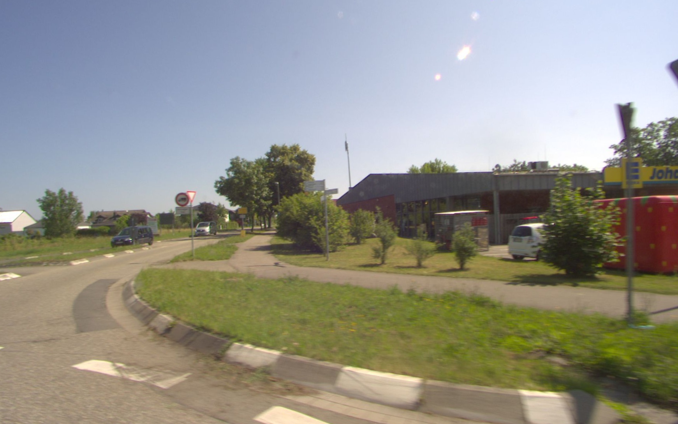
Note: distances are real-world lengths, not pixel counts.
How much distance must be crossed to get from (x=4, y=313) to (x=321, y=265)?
9194 mm

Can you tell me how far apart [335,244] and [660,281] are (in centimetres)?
1357

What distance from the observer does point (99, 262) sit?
15801 millimetres

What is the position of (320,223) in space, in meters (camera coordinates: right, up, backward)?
(-0.96, -0.58, -19.57)

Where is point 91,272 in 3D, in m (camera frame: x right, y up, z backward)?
(-8.17, -1.92, -12.34)

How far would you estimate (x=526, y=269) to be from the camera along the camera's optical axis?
1233 centimetres

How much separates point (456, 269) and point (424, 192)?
2332 centimetres

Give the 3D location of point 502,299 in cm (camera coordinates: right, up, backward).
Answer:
(315, -163, -742)

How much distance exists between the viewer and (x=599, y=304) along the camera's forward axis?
22.5 ft

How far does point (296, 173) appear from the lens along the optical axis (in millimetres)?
48917

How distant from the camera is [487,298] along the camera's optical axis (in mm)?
6814

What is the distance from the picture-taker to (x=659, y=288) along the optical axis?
8395mm

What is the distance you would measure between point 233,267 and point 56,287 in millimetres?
5726

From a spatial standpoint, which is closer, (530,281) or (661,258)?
(530,281)

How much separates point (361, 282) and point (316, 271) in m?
2.98

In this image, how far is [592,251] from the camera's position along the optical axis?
1003 cm

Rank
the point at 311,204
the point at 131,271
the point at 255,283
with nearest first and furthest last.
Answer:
the point at 255,283 → the point at 131,271 → the point at 311,204

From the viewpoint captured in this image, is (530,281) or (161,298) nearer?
(161,298)

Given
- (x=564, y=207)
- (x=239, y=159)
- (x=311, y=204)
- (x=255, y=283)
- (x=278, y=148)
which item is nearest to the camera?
(x=255, y=283)

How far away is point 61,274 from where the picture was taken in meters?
11.9

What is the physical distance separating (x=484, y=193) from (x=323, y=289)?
2686 cm

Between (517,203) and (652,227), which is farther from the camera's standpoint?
(517,203)

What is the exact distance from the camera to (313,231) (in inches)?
782
